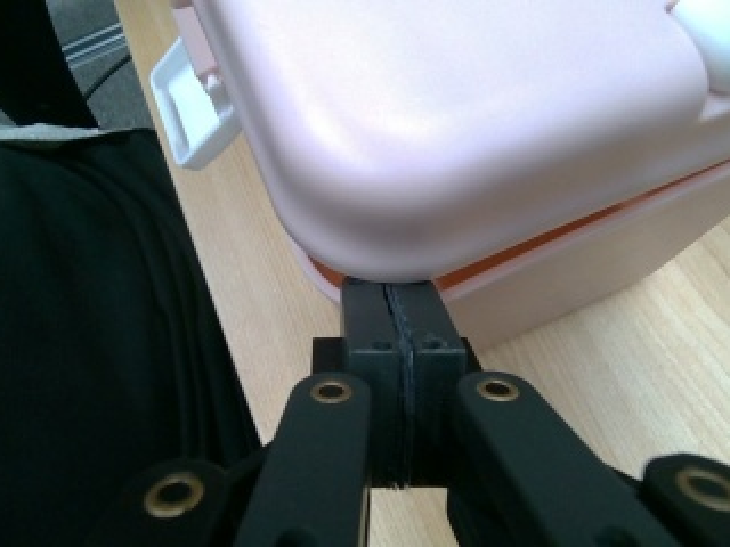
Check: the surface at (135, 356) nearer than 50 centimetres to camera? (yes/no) yes
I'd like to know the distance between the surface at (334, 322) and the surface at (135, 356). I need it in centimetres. Roughly 10.1 centimetres.
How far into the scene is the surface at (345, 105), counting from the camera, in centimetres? The camera is 7.8 centimetres from the surface at (345, 105).
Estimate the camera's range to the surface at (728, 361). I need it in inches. It's 8.7 inches away.
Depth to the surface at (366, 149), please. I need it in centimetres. About 7.6 centimetres from the camera.
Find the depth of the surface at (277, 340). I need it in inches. It's 9.6 inches away.
